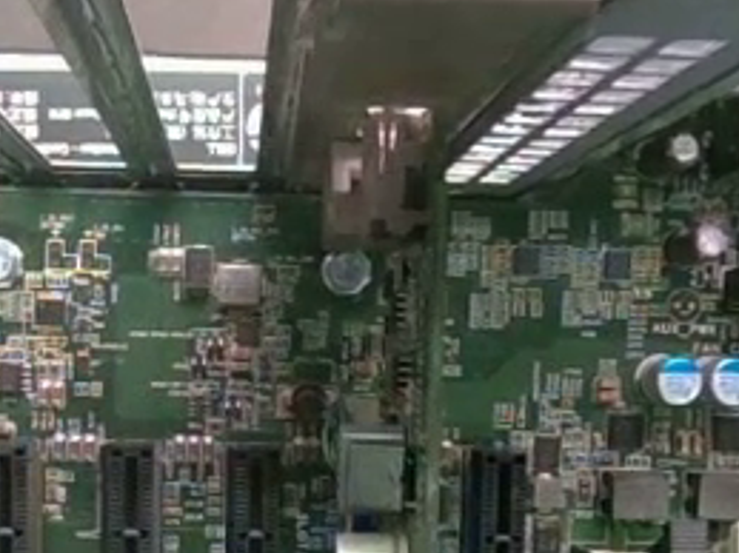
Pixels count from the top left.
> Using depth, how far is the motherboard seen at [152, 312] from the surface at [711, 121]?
About 98 mm.
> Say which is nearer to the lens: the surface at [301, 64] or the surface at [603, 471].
The surface at [301, 64].
